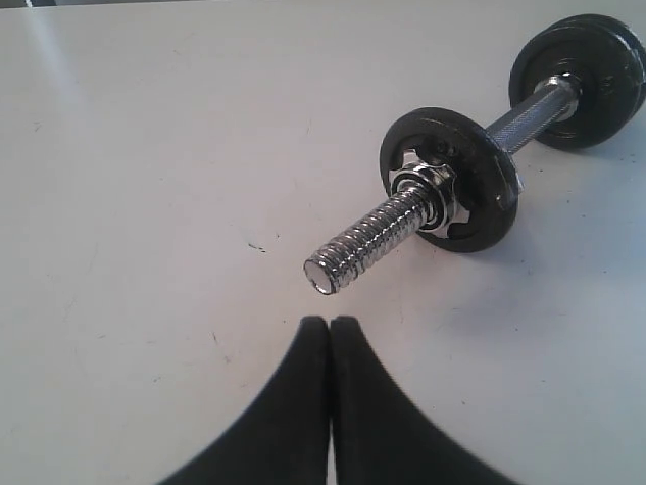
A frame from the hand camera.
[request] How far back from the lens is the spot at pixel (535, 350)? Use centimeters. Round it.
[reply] The depth of the spot at pixel (535, 350) is 26 centimeters.
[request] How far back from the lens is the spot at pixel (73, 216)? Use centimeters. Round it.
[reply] The depth of the spot at pixel (73, 216) is 34 centimeters.
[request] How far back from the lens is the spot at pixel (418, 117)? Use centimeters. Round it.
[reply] The depth of the spot at pixel (418, 117) is 28 centimeters.
